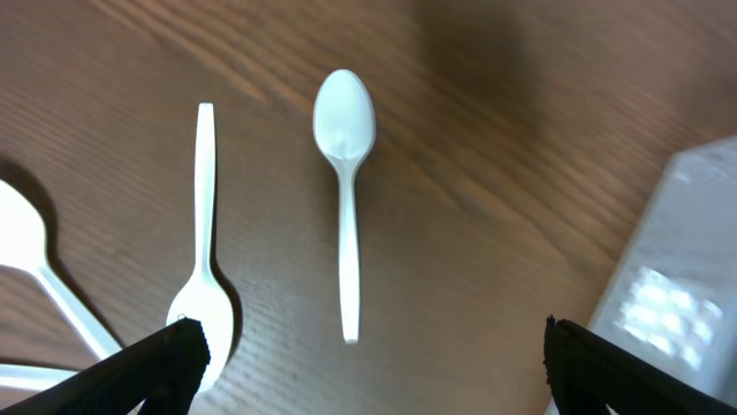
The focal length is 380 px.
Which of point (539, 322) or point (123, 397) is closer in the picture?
point (123, 397)

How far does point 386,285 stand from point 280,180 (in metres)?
0.095

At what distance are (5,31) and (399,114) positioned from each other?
24.1cm

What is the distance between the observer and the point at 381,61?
246 mm

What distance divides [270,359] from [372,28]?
0.222 m

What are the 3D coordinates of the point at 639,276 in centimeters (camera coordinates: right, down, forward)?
(18.5, 4.7, 25.7)

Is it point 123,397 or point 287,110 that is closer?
point 123,397

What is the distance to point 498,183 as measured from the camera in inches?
9.90

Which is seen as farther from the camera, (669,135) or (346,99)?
(669,135)

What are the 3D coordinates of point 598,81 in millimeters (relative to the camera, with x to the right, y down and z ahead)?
(159, -90, 262)

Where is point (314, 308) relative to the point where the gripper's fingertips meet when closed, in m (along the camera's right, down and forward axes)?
(-0.036, 0.029, 0.140)

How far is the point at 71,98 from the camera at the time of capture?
0.734 feet

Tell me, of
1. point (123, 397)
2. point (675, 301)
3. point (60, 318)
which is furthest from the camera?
point (675, 301)

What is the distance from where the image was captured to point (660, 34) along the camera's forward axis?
269mm

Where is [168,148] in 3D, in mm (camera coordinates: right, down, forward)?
(-126, -37, 229)

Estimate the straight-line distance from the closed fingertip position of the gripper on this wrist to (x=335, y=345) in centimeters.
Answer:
15.1

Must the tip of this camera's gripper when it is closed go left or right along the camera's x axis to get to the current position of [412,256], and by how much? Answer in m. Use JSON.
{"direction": "right", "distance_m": 0.027}

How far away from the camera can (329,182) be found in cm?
23.9

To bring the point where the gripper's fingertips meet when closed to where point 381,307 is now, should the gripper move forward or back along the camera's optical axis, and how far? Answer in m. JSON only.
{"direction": "forward", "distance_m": 0.144}

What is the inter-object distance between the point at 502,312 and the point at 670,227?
0.137 metres

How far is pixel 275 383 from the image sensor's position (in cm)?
23.1

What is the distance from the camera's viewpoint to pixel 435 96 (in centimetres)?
24.9

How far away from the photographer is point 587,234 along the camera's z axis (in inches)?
10.13

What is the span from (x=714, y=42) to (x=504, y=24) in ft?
0.531

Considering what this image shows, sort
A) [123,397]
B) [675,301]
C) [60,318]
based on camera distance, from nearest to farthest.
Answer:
[123,397]
[60,318]
[675,301]

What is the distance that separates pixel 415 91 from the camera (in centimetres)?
24.7

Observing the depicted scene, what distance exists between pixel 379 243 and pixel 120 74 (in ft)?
0.628
